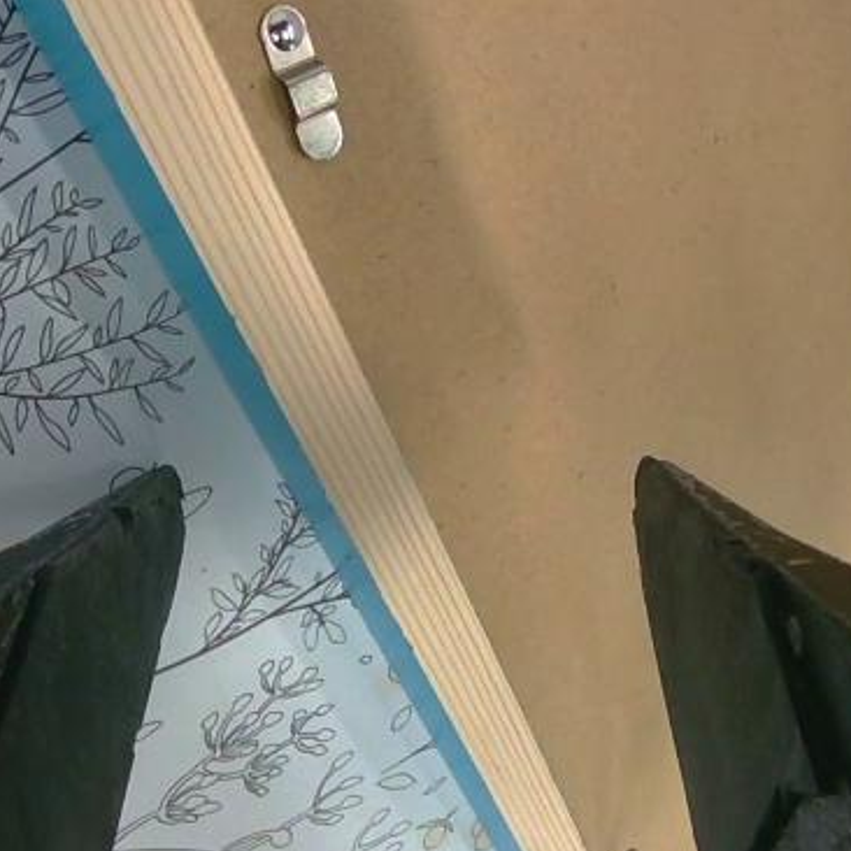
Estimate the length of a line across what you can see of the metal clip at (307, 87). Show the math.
Physical span ≈ 2.2 cm
Endpoints: (276, 8), (333, 153)
Span in the image = √((333 − 276)² + (153 − 8)²) = 156 px
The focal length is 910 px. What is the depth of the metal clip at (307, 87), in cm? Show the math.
Distance = focal length × physical span ÷ span in the image = 910 × 2.2 ÷ 156 = 12.8 cm
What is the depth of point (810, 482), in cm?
26.3
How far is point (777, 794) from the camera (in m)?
0.091
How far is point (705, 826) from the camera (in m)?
0.114
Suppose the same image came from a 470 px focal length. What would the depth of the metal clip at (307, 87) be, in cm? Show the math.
Distance = focal length × physical span ÷ span in the image = 470 × 2.2 ÷ 156 = 6.6 cm
